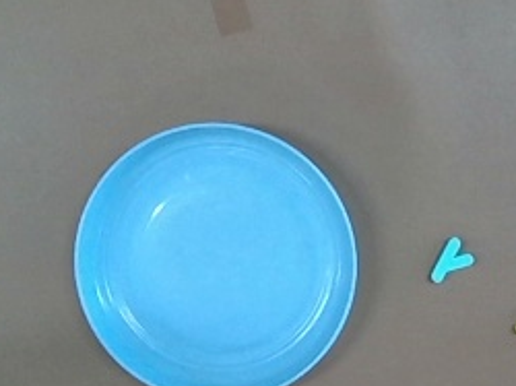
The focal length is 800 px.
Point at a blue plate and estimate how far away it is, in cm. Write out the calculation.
Position in the image: (215, 263)
Edge pixels: (115, 163), (316, 364)
Span in the image = √((316 - 115)² + (364 - 163)²) = 284 px
True span ≈ 20.0 cm
Depth = focal length · true span / span in the image = 800 · 20.0 / 284 = 56.3 cm
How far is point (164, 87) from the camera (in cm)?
57.1
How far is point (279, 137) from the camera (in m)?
0.575
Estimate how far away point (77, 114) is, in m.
0.574
